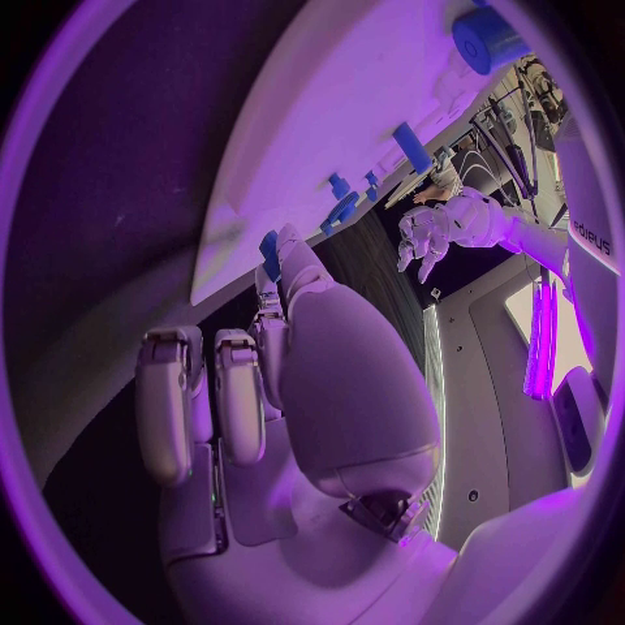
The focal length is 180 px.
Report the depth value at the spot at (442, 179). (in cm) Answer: 115.4 cm
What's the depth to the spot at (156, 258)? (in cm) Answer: 7.3 cm
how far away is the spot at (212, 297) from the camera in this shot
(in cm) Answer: 19.8 cm
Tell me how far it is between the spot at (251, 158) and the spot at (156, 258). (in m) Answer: 0.067 m
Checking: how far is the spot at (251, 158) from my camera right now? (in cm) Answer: 5.8 cm
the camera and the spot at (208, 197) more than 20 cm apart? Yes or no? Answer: no
